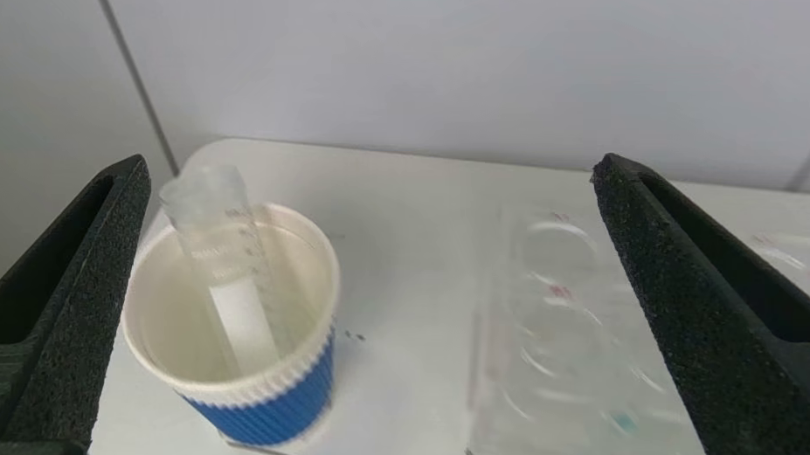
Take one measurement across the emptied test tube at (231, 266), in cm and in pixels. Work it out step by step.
Real span ≈ 3.1 cm
Edge pixels: (199, 281), (264, 252)
Span in pixels = √((264 - 199)² + (281 - 252)²) = 71 px
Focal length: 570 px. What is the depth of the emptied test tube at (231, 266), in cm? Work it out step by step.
Depth = focal length · real span / span in pixels = 570 · 3.1 / 71 = 24.9 cm
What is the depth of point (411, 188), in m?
0.366
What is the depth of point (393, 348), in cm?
29.7
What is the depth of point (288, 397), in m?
0.214
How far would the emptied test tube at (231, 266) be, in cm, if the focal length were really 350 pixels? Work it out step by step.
Depth = focal length · real span / span in pixels = 350 · 3.1 / 71 = 15.3 cm
